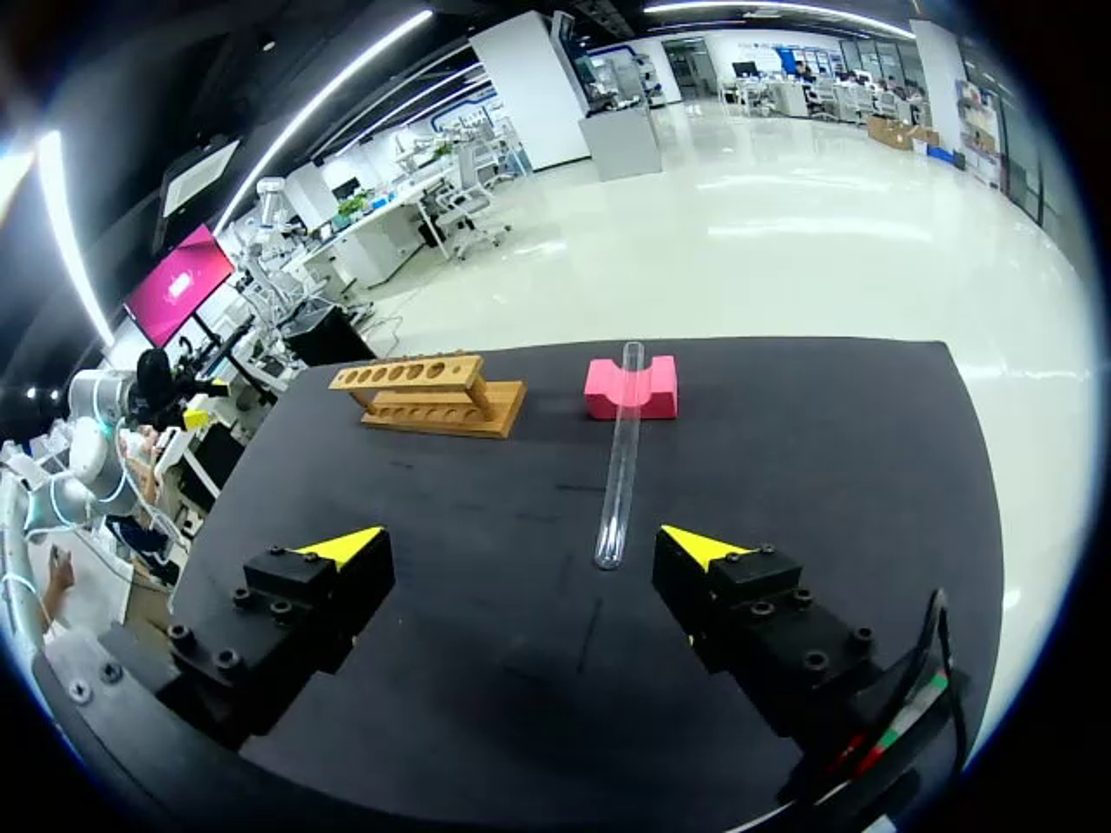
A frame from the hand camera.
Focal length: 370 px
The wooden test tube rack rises 83 millimetres from the work surface.
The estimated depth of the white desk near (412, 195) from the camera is 2917 millimetres.
